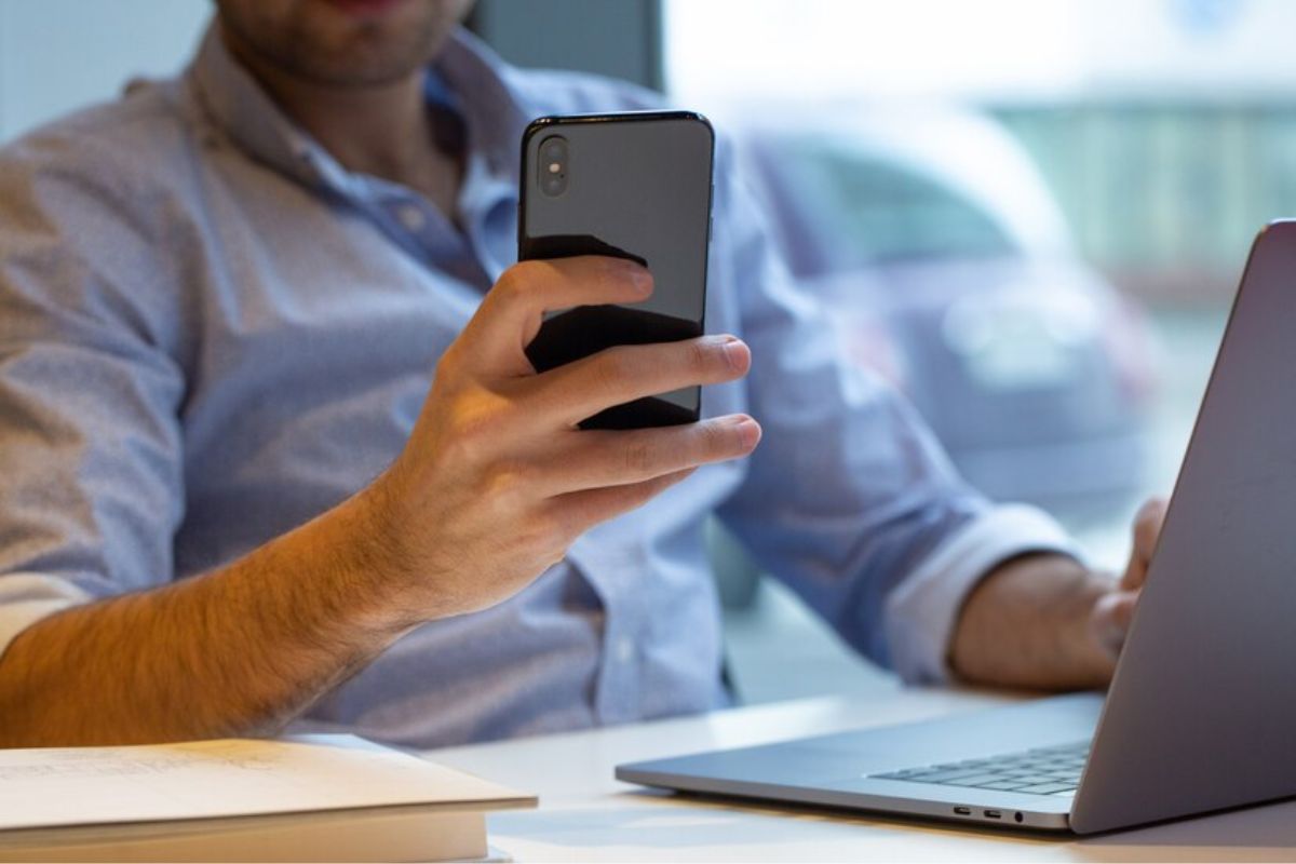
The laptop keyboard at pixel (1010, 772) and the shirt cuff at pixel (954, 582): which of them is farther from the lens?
shirt cuff
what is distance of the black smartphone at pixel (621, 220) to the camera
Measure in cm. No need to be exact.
123
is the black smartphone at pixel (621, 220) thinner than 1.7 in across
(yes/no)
no
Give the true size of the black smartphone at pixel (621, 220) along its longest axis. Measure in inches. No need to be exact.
5
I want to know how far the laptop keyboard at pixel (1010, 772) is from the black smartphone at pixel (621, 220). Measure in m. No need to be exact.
0.32
